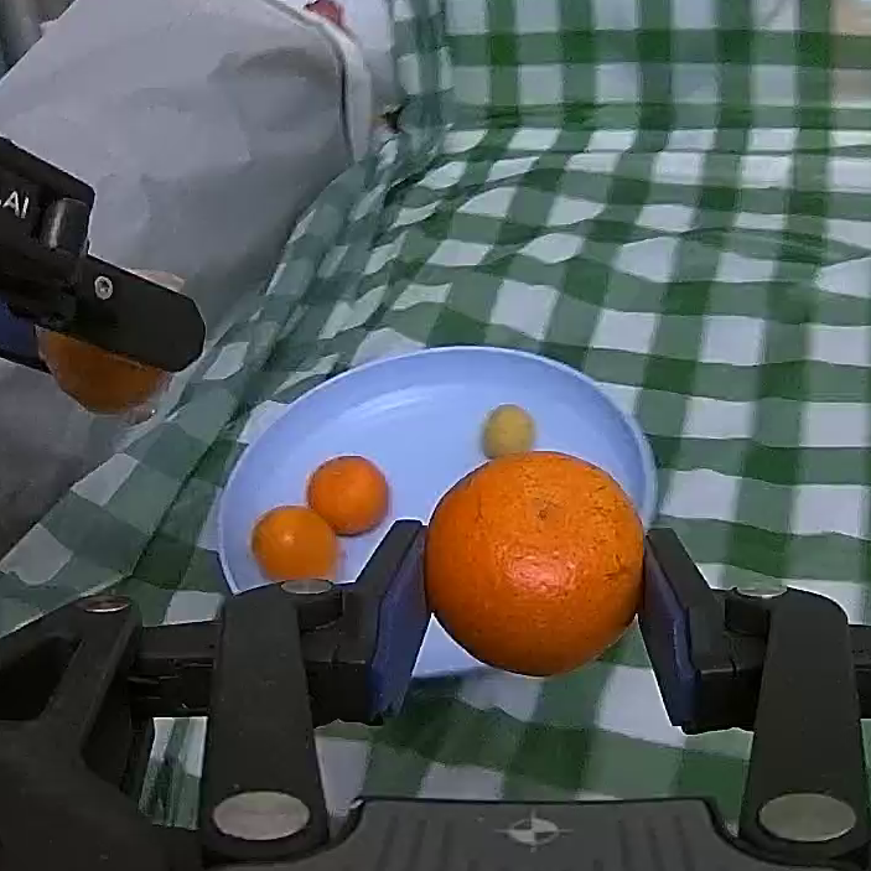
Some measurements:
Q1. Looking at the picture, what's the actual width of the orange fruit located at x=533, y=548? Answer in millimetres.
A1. About 29 mm.

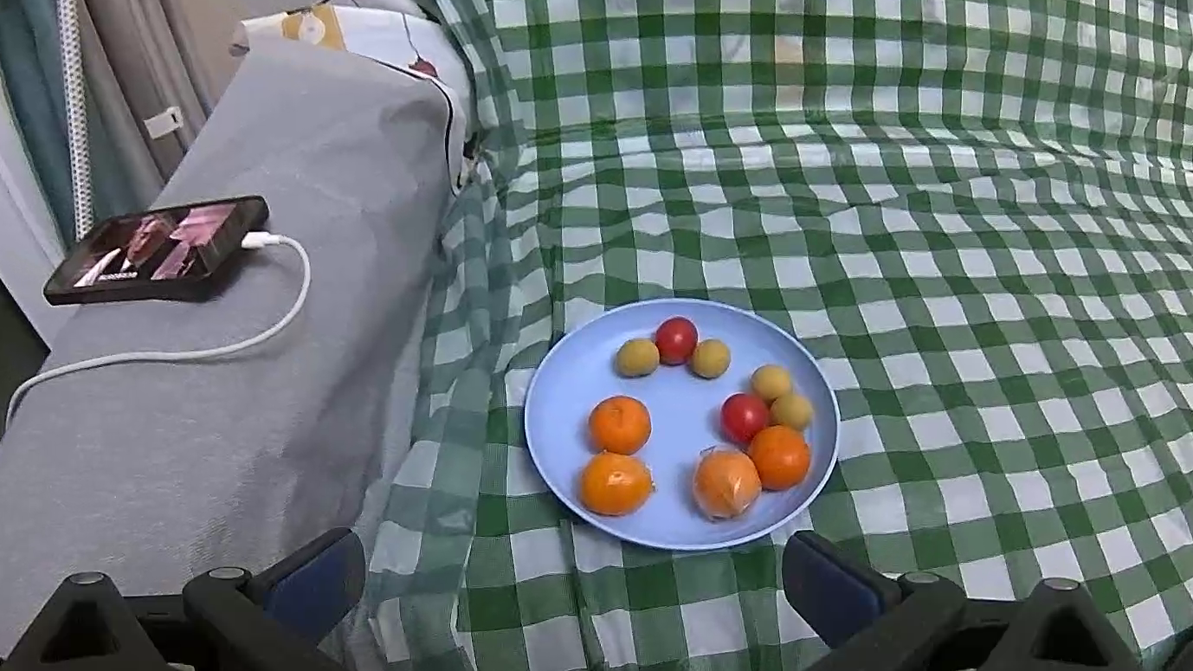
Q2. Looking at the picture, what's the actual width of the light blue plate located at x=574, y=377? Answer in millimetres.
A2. About 192 mm.

